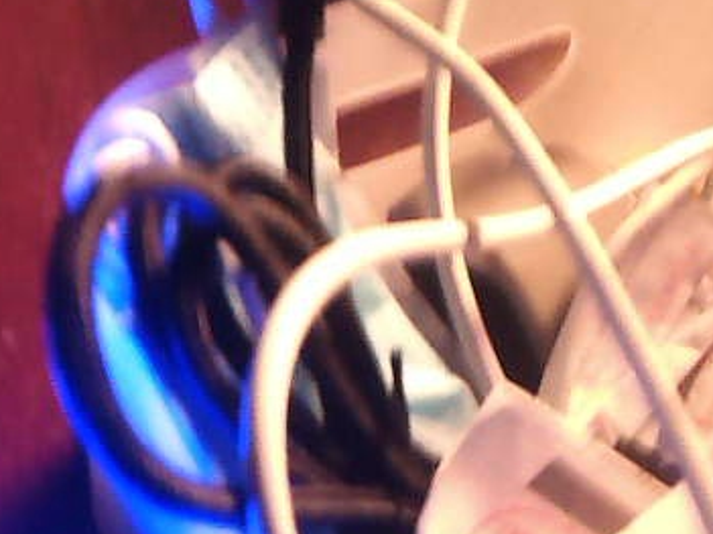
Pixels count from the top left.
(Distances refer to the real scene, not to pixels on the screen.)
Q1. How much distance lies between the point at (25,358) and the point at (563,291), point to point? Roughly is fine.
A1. 119 mm.

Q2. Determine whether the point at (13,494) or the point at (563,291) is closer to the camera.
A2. The point at (13,494).

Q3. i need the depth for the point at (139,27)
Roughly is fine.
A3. 239 mm.

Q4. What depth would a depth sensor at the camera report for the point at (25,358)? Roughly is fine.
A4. 185 mm.

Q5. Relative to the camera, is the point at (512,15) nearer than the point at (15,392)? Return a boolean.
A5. False

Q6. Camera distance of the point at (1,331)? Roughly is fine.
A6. 186 mm.

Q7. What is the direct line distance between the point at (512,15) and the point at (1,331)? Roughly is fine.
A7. 163 mm.

